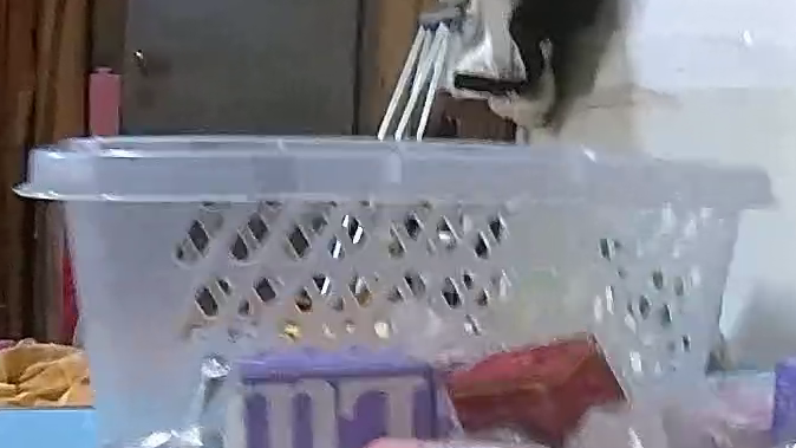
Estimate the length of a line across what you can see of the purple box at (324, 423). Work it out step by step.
Actual size ≈ 5.4 cm
Opposite edges: (241, 439), (436, 403)
Size in the image = √((436 − 241)² + (439 − 403)²) = 198 px
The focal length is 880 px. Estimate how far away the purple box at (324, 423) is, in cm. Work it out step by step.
Depth = focal length × actual size / size in the image = 880 × 5.4 / 198 = 24.0 cm
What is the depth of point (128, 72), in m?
2.59
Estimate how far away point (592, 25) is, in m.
1.44
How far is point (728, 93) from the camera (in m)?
1.12
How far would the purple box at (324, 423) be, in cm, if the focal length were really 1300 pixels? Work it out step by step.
Depth = focal length × actual size / size in the image = 1300 × 5.4 / 198 = 35.5 cm
